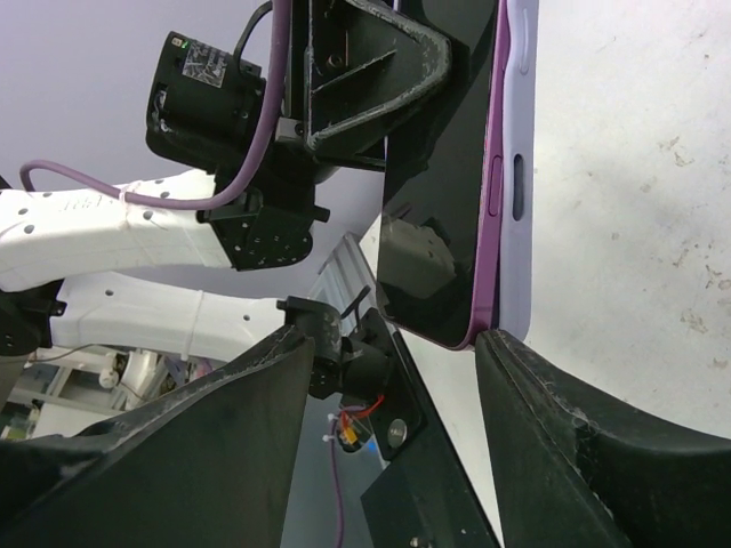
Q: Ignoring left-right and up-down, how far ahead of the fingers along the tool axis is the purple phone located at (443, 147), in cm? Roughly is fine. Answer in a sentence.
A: Along the tool axis, the purple phone located at (443, 147) sits beyond the tool tip by 5 cm.
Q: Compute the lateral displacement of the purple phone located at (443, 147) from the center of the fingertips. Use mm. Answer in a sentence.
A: Laterally, the purple phone located at (443, 147) lies away from the gripper tips by 17 mm to the right.
